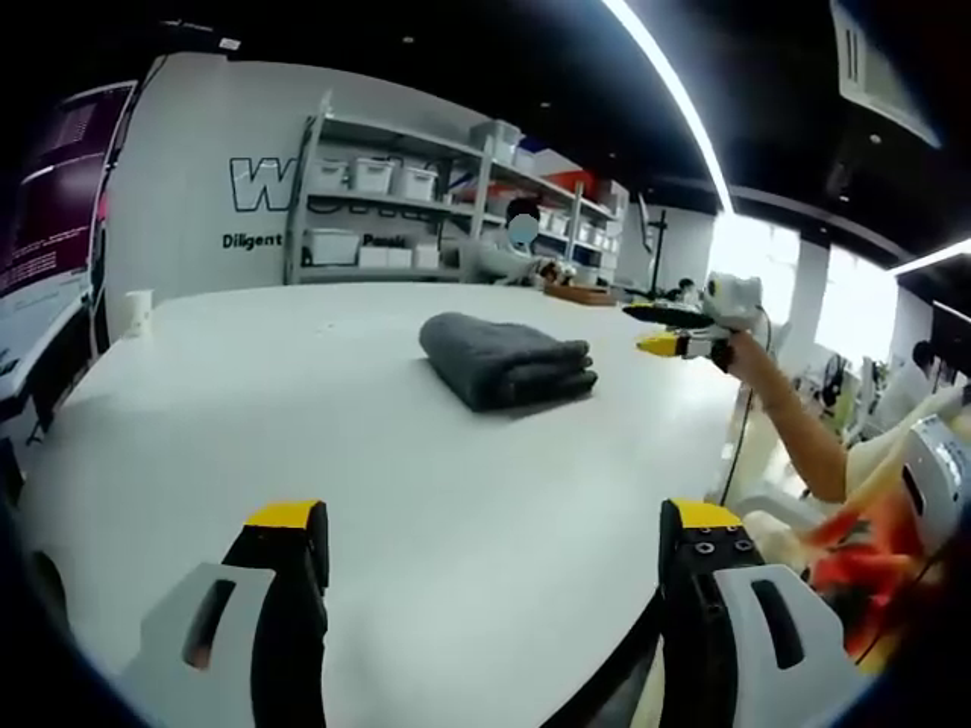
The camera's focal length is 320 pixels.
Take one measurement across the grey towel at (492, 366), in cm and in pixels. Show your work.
Actual size: about 21.3 cm
Edge pixels: (428, 355), (592, 384)
Apparent size = sqrt((592 - 428)^2 + (384 - 355)^2) = 167 px
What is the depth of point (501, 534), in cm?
18.1
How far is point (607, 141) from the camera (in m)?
3.338
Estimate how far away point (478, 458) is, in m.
0.256
